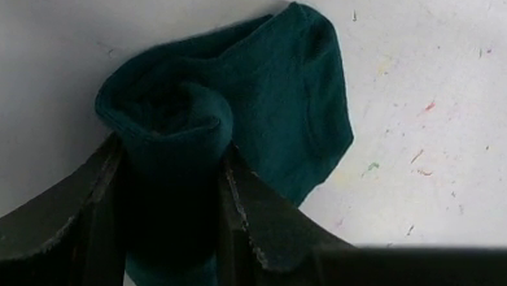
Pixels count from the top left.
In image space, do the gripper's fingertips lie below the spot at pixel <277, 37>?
Yes
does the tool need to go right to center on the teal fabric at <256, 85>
Yes
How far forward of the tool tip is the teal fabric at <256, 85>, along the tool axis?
20 mm
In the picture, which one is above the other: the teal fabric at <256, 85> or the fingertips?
The teal fabric at <256, 85>
